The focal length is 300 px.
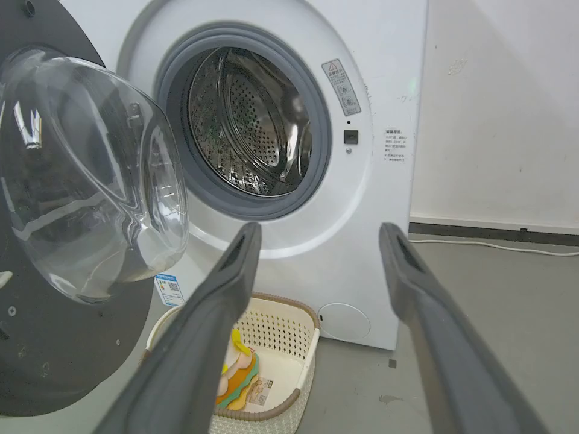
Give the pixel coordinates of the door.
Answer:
(18, 241)

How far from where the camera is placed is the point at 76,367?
0.293 metres

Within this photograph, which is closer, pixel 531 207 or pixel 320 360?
pixel 320 360

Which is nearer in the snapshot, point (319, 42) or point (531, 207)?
point (319, 42)

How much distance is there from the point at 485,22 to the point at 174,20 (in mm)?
748

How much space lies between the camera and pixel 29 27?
0.963 feet

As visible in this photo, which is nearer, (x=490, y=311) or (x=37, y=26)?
(x=37, y=26)

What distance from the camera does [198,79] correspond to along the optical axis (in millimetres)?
578

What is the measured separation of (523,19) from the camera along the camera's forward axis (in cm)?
66.8

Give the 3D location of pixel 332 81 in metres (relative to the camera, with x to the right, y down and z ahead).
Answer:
(0.063, -0.199, 0.425)

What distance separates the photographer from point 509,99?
0.759m

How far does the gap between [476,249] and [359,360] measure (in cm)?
58.2

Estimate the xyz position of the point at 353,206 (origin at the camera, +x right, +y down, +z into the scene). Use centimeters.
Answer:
(10.7, -1.9, 49.4)

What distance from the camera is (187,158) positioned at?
24.18 inches

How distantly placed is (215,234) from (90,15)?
44.0 centimetres

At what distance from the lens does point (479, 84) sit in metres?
0.769

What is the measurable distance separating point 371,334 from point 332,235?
0.252 metres

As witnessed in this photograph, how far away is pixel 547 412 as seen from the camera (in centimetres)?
48.3
